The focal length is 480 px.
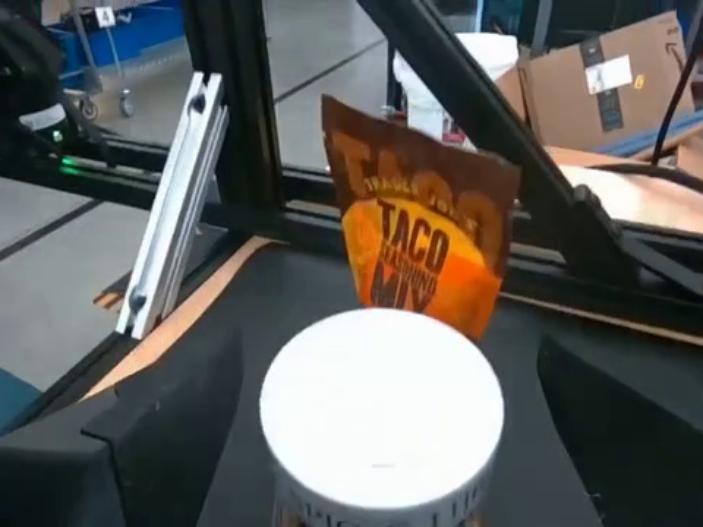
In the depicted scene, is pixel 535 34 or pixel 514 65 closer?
pixel 514 65

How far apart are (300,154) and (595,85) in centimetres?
135.6

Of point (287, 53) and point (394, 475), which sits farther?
point (287, 53)

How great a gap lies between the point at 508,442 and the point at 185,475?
0.15m

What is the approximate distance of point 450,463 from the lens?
0.241 feet

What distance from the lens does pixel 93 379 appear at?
0.23 m

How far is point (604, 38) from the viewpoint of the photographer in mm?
1845

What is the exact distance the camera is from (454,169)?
14.1cm

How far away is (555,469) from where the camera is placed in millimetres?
184

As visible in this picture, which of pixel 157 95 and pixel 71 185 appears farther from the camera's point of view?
pixel 157 95

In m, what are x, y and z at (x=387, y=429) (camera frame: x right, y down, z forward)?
(0.006, 0.028, 0.078)

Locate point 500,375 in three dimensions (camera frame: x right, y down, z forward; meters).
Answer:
(0.069, 0.052, 0.221)

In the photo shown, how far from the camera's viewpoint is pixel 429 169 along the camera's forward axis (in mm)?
149

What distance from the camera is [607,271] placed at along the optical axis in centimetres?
24.3

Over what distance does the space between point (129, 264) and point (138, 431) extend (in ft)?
6.11

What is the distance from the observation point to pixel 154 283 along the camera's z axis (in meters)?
0.26

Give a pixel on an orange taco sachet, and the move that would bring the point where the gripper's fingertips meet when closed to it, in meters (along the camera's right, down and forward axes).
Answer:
(418, 245), offset (0.015, -0.026, 0.069)

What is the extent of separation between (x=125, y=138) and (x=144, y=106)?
10.309ft
